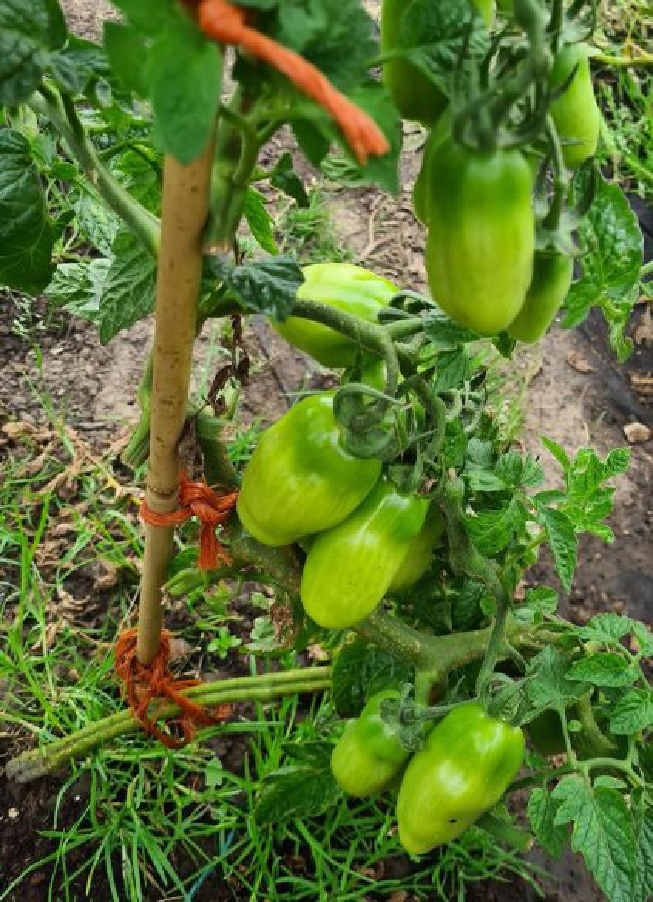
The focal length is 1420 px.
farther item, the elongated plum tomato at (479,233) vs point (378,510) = point (378,510)
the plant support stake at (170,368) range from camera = 57 centimetres
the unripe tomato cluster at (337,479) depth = 60 centimetres
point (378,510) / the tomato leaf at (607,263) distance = 15 centimetres
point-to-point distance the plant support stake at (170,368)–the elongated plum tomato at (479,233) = 16 centimetres
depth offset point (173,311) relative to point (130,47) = 8 centimetres
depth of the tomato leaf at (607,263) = 54 centimetres
